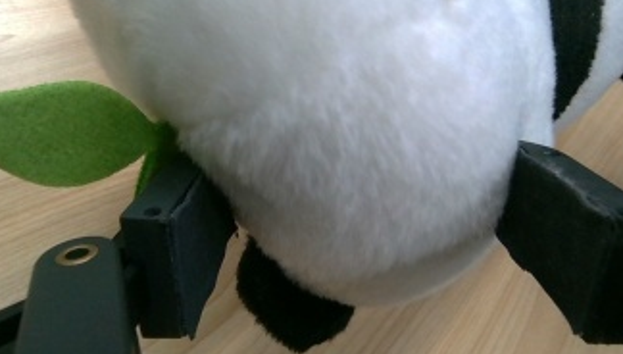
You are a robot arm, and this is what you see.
For my depth test, please say which of point (75, 202) and point (45, 112) is the farther object.
A: point (75, 202)
B: point (45, 112)
Answer:
A
Find out if point (383, 25) is farther than 40 millimetres from the camera
A: No
B: Yes
Answer:
B
Need depth of point (443, 239) from the camera.
A: 92 millimetres
B: 155 millimetres
Answer:
A
Estimate the distance from the camera to point (206, 102).
A: 202 millimetres
B: 413 millimetres
C: 48 millimetres
D: 98 millimetres
Answer:
D
What's the distance to point (466, 31) from the camera position?
A: 95 millimetres
B: 182 millimetres
Answer:
A
Give the depth of point (339, 18) relative to the camera.
A: 47 millimetres
B: 25 millimetres
C: 88 millimetres
Answer:
C
Estimate the true distance between point (339, 18) and point (466, 31).
A: 31 millimetres
B: 57 millimetres
C: 104 millimetres
D: 190 millimetres
Answer:
A
